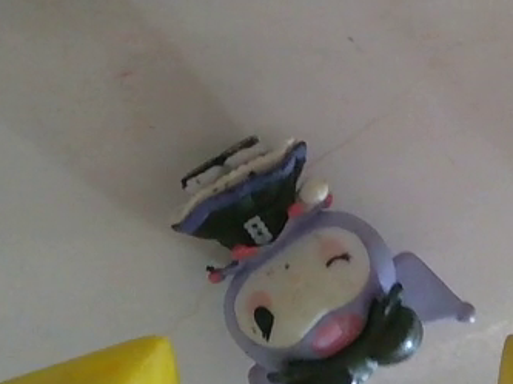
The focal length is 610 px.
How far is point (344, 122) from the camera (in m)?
0.146
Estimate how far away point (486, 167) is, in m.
0.156
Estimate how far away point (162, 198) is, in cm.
13.8
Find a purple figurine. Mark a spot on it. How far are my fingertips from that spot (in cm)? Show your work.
Where the fingertips would meet: at (339, 366), depth ≈ 9.4 cm
Purple figurine: at (325, 307), depth ≈ 11.5 cm
Ahead = object depth - fingertip depth = 11.5 - 9.4 = 2.1 cm
Right of the fingertips ≈ -0.2 cm
Down from the fingertips ≈ -0.3 cm
Distance = √(ahead² + right² + down²) = √(2.1² + (-0.2)² + (-0.3)²) = 2.1 cm
